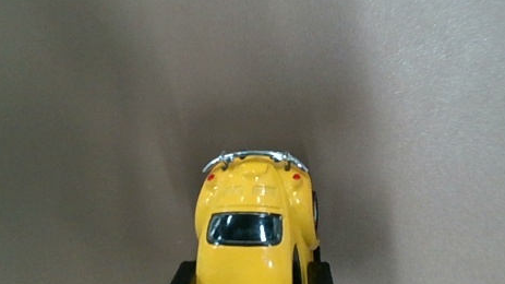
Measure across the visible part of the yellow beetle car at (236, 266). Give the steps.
Real size ~ 3.8 cm
Opposite edges: (196, 266), (305, 266)
Size in the image = 305 - 196 = 109 px
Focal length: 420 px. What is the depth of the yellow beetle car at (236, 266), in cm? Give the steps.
Depth = focal length * real size / size in the image = 420 * 3.8 / 109 = 14.6 cm
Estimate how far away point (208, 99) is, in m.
0.18
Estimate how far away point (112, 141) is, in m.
0.18
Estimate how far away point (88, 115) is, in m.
0.18
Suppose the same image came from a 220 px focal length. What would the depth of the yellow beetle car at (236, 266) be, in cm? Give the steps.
Depth = focal length * real size / size in the image = 220 * 3.8 / 109 = 7.7 cm
